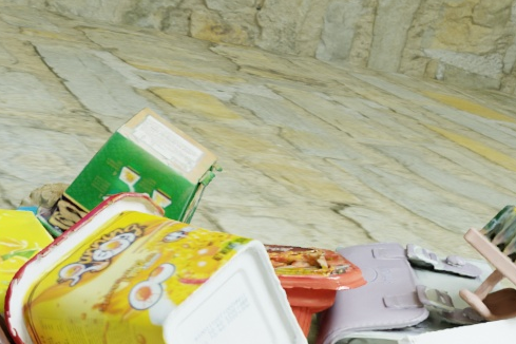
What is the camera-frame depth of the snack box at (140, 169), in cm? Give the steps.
Edge pixels: (160, 115), (55, 234)
True size across the line of sight ≈ 13.5 cm
Apparent size = sqrt((160 - 55)^2 + (234 - 115)^2) = 159 px
Focal length ≈ 970 px
Distance from the camera = focal length * true size / apparent size = 970 * 13.5 / 159 = 82.4 cm
